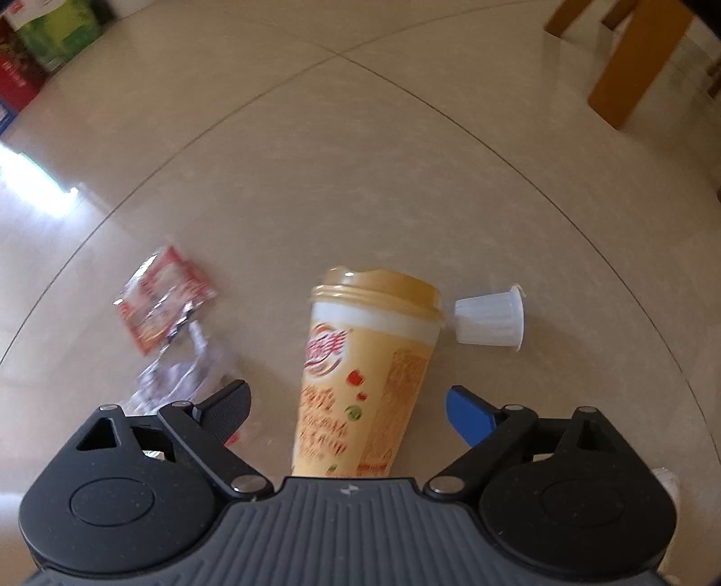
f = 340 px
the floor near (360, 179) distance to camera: 28.0 centimeters.
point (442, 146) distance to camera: 28.7 centimeters.
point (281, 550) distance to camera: 4.1 centimeters.
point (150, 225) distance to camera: 28.3 centimeters.
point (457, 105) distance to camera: 30.2 centimeters.
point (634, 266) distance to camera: 24.7 centimeters.
